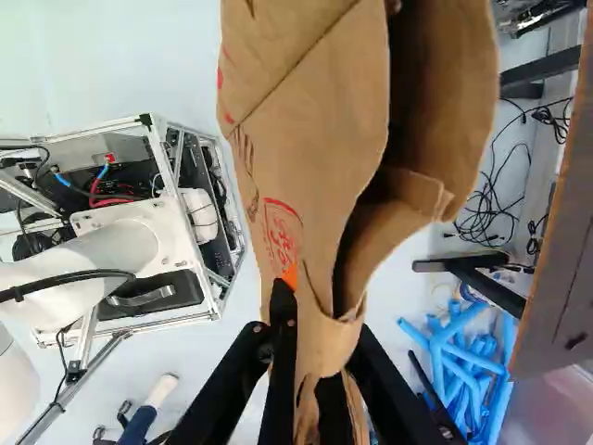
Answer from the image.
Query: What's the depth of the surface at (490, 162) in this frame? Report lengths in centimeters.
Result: 114.0 centimeters.
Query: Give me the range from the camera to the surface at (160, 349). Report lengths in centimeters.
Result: 134.1 centimeters.
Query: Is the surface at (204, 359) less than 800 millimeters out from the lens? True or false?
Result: False.
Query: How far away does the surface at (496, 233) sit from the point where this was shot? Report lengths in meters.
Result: 1.274 meters.
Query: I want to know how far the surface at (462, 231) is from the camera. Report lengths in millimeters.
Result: 1249 millimeters.
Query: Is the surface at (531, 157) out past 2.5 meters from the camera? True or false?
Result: False.
